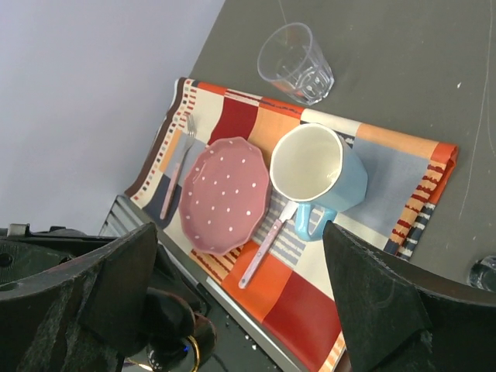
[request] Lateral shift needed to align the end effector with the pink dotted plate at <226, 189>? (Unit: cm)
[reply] Left 3.1 cm.
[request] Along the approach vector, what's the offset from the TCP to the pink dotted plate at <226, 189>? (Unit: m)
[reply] 0.244 m.
